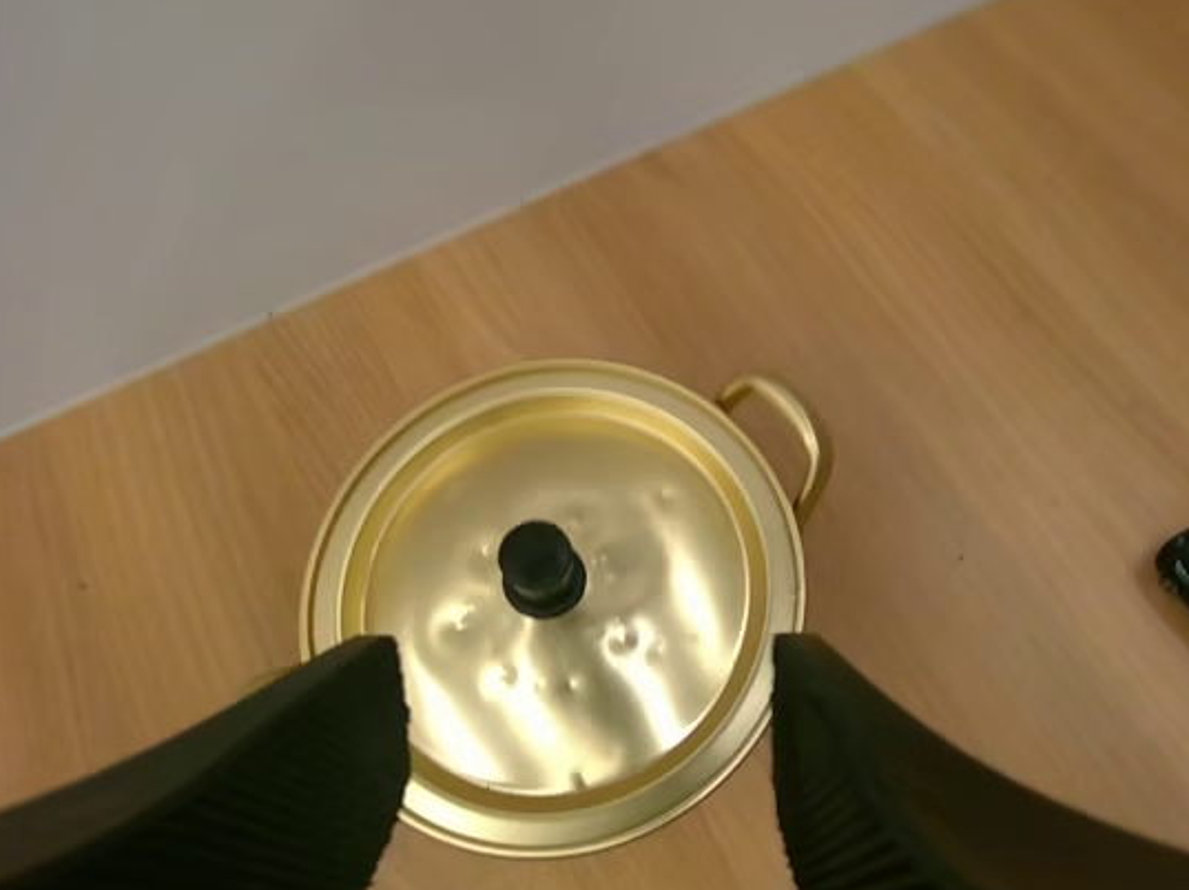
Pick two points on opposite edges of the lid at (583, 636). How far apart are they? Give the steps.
True span ≈ 16.8 cm
Endpoints: (440, 395), (685, 806)
Span in the image = √((685 - 440)² + (806 - 395)²) = 478 px
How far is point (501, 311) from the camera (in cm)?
42.5
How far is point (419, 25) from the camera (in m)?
0.34
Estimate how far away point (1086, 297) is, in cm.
41.3
